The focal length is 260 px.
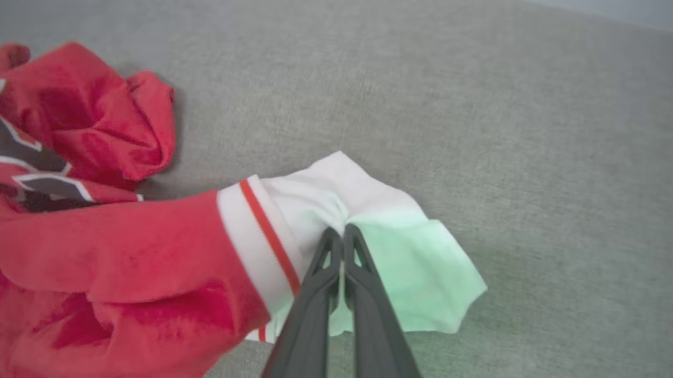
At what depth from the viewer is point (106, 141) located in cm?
14.8

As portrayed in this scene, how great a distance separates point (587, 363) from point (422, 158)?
0.137 m

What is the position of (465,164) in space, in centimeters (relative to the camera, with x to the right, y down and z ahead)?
(7.9, -1.5, 16.0)

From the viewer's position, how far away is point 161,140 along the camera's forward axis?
164 mm

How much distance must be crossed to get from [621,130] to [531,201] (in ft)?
0.287

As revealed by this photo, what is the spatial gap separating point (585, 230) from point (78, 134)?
0.297m

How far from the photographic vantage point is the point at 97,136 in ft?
0.485

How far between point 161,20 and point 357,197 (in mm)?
254

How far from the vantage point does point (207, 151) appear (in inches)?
6.91

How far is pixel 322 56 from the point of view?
19.6cm

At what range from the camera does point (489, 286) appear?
0.139 meters

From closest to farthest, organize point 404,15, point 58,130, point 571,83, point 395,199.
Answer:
1. point 395,199
2. point 58,130
3. point 571,83
4. point 404,15

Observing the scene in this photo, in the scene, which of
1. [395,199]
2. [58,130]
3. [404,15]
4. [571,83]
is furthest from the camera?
[404,15]

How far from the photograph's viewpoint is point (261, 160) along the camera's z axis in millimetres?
169

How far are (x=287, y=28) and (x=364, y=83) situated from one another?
0.281 feet

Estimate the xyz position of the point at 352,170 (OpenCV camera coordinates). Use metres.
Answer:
(0.008, -0.009, 0.135)

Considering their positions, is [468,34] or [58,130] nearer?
[58,130]

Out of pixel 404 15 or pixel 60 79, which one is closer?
pixel 60 79

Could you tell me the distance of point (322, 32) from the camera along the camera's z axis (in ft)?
0.676

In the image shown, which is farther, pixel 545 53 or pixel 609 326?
pixel 545 53

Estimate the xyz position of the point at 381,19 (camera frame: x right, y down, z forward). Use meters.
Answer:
(0.036, -0.136, 0.208)

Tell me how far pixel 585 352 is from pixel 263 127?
22.4 cm

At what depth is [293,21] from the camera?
21.4cm
